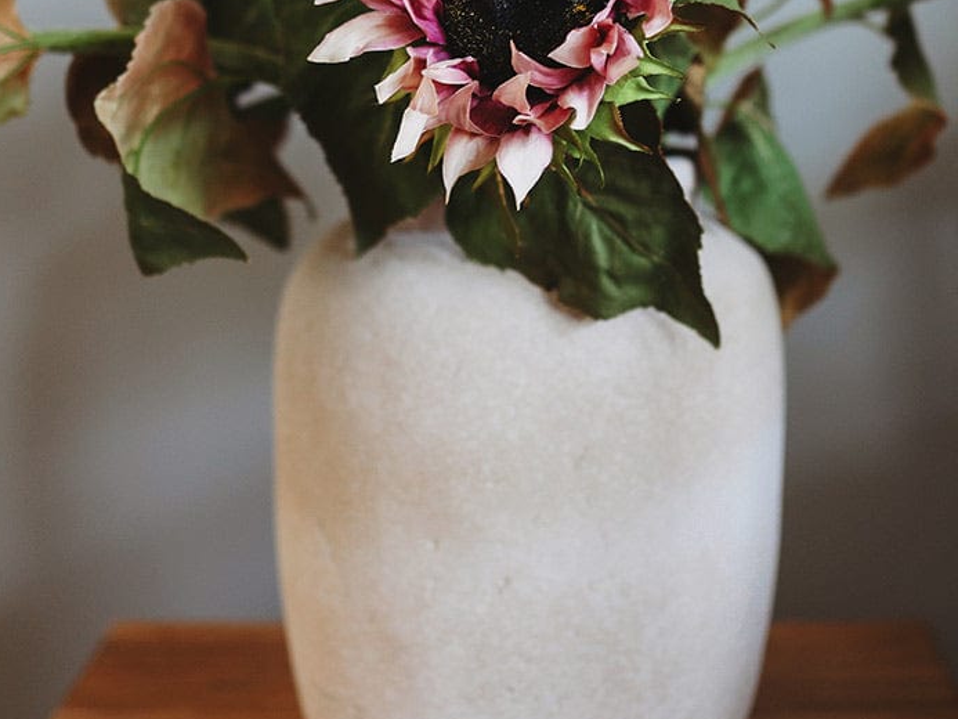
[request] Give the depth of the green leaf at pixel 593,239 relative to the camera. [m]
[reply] Around 0.855 m.
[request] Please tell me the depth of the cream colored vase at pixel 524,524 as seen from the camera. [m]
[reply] I'd estimate 0.875 m.
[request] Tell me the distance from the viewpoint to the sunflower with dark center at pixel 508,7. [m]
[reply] It's 0.769 m away.
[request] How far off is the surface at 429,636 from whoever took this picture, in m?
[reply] That's 0.887 m.
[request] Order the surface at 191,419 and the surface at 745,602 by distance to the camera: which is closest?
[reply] The surface at 745,602, I think.
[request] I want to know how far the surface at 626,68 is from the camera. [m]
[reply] The camera is 0.742 m from the surface at 626,68.
